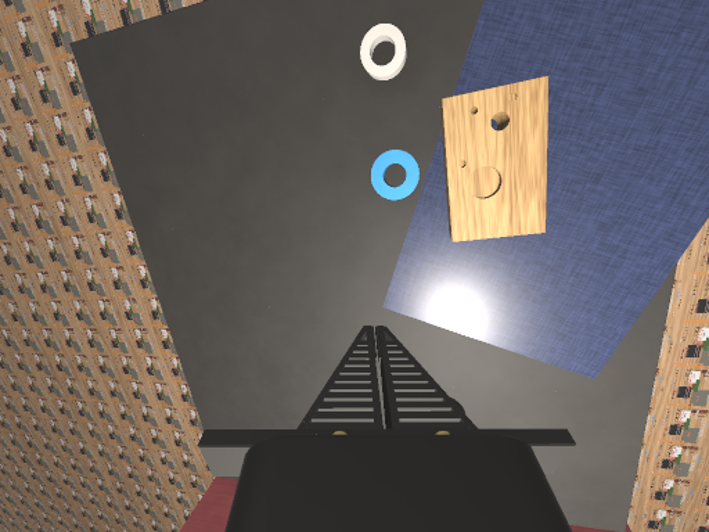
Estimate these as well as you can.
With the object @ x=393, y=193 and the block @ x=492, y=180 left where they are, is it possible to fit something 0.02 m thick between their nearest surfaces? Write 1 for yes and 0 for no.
1
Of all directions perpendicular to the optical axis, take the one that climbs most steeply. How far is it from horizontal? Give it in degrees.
23°
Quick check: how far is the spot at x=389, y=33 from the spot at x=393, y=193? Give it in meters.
0.19 m
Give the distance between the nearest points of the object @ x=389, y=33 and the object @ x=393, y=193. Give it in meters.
0.09 m
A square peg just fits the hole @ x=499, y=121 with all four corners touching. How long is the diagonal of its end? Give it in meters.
0.02 m
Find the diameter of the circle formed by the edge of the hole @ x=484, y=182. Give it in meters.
0.04 m
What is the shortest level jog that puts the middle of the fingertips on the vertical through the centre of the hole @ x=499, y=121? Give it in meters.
0.16 m
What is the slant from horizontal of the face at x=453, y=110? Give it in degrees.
0°
